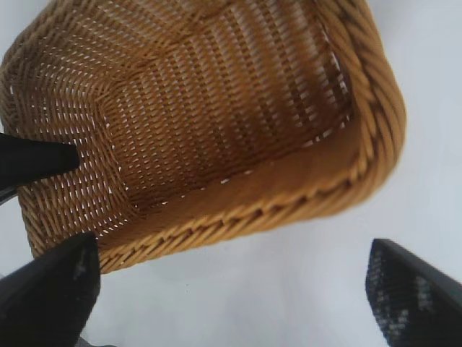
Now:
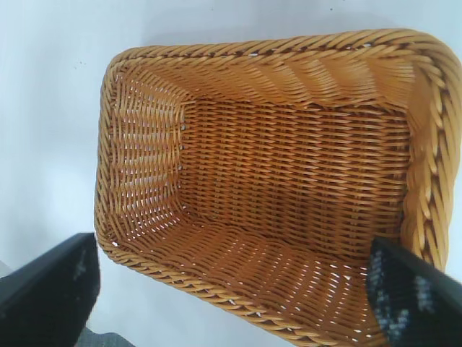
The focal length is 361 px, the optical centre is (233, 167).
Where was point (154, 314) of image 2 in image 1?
[153, 322]
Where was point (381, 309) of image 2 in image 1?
on the gripper
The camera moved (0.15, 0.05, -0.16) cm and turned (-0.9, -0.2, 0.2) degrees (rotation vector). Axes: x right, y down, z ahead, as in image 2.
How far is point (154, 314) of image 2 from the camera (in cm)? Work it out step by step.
In image 1: (153, 322)
Lens distortion: small
With the camera's turn undone = (153, 322) rotated by (0.9, 0.2, -0.2) degrees = (155, 315)
Shift in x = 155 - 154 = 1 px, too small to triangulate
Depth ≈ 42.8 cm
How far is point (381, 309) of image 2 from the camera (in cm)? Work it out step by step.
In image 1: it moves with the camera, so can't triangulate
Depth ≈ 11.0 cm
